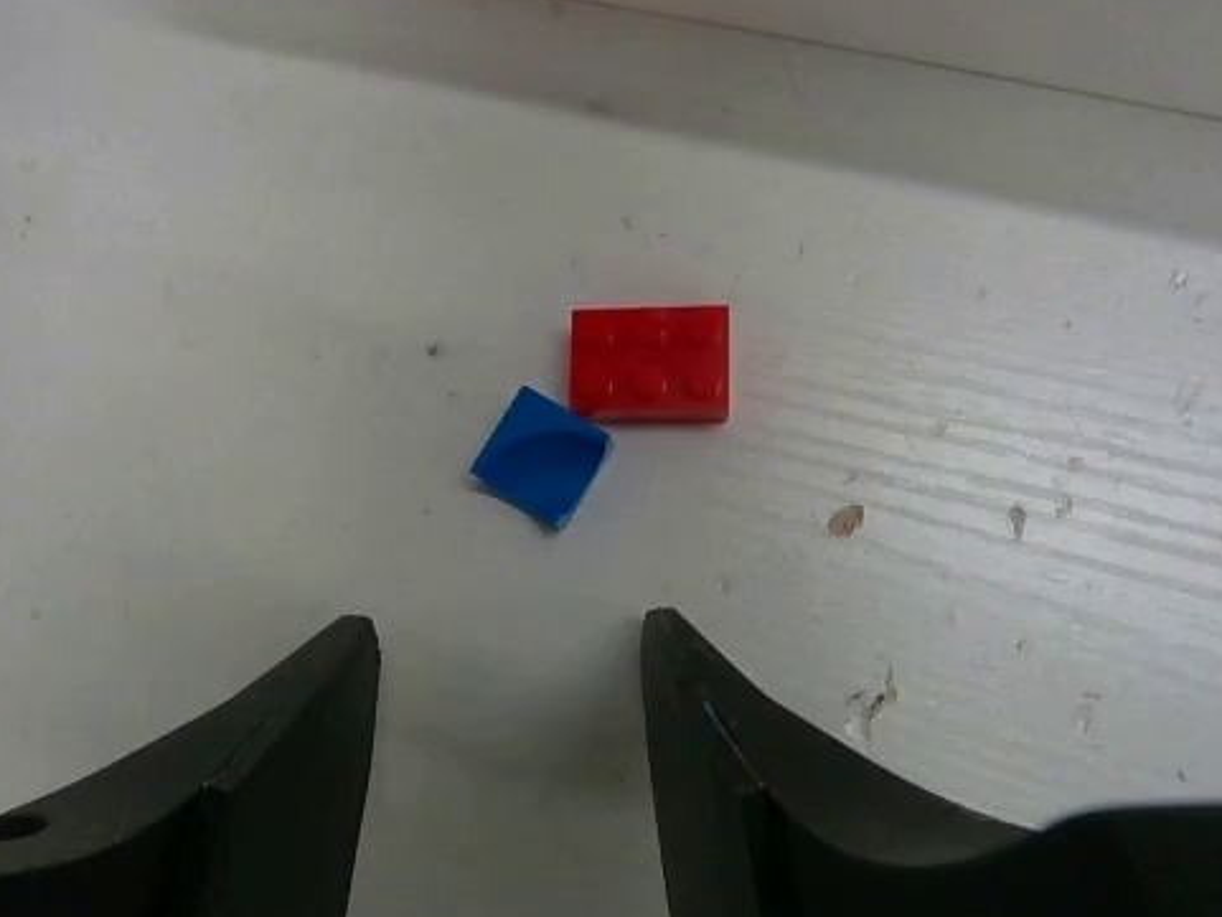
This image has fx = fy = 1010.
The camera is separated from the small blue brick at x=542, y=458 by 0.15 m.
